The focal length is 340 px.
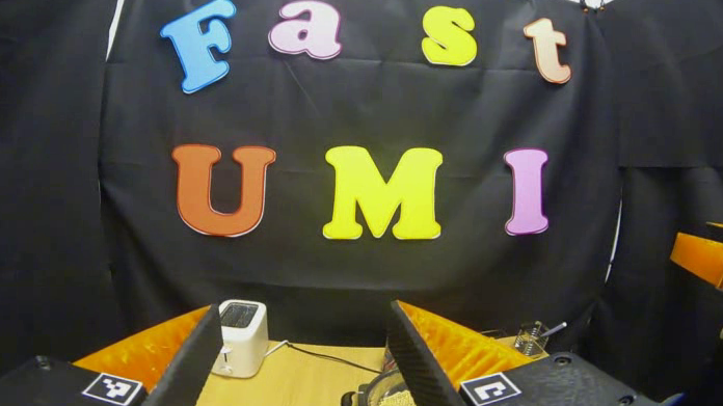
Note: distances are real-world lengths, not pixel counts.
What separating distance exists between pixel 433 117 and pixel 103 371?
100.7 centimetres

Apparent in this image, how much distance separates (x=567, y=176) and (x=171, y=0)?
62.54 inches

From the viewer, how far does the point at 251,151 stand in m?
0.881

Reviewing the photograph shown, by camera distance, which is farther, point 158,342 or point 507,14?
point 507,14

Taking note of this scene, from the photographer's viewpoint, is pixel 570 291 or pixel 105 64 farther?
pixel 570 291

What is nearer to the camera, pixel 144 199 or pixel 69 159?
pixel 69 159

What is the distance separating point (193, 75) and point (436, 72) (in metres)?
0.772

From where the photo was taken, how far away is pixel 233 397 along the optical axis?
55.8 cm

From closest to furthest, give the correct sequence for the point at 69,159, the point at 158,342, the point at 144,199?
the point at 158,342 < the point at 69,159 < the point at 144,199

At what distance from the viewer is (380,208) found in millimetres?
941

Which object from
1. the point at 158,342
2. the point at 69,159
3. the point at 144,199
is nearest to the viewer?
the point at 158,342

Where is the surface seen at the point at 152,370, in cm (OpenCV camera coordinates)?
(-6.3, 6.4, 7.9)

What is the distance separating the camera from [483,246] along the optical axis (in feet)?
3.202

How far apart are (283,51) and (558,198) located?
1067mm

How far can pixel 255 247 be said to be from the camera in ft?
2.938

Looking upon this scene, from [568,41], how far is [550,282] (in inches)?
40.52

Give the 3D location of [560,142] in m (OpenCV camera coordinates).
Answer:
(0.699, -0.210, 0.991)

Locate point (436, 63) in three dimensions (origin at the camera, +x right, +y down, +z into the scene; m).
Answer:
(0.256, -0.494, 0.961)

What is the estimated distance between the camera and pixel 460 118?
971mm

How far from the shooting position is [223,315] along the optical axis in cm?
69.7

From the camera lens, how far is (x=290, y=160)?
36.00 inches

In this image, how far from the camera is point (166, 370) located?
81 millimetres

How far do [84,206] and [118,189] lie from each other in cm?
12.7
